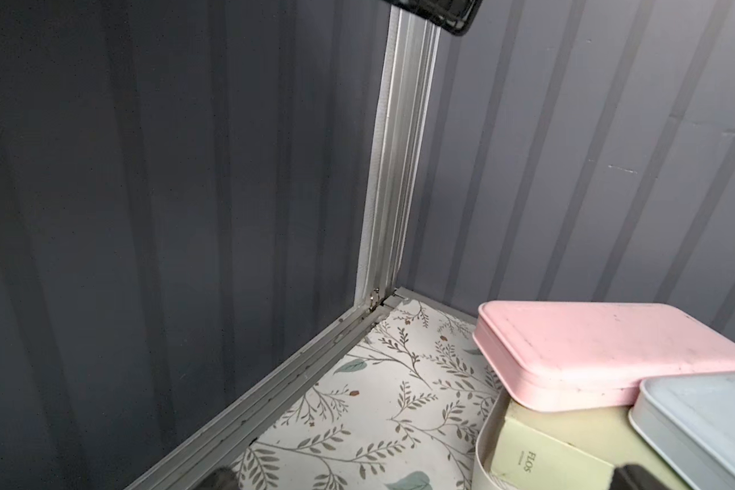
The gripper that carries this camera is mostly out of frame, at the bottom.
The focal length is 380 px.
How far left or right of the fingertips is the pink pencil case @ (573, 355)? No need to be exact. Spell it out. nine centimetres right
